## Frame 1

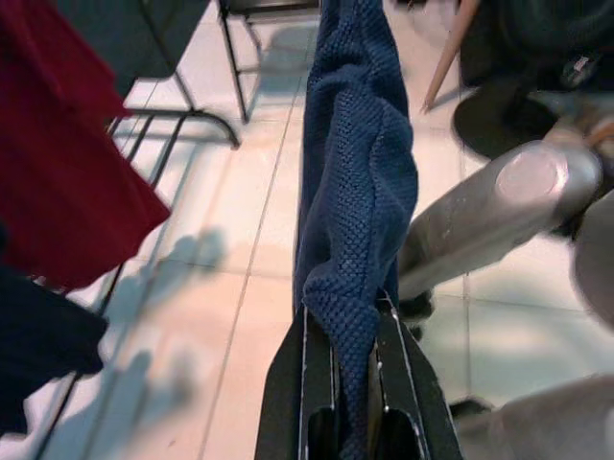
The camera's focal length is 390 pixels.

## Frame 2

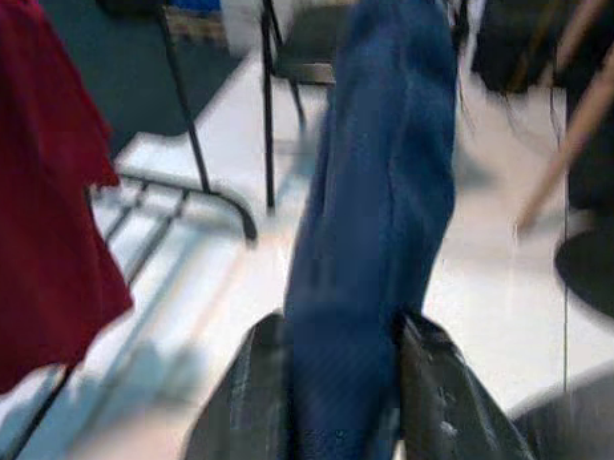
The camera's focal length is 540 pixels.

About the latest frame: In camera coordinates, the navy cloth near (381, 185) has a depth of 110 mm.
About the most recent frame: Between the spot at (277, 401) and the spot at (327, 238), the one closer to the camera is the spot at (277, 401).
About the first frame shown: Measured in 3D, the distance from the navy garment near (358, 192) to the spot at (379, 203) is 6 mm.
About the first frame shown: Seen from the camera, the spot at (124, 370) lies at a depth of 898 mm.
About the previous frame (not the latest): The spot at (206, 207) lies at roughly 1112 mm from the camera.
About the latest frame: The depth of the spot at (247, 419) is 73 mm.
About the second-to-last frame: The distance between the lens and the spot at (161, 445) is 804 mm.
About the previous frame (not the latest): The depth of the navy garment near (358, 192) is 93 mm.
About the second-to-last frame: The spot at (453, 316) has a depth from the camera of 870 mm.
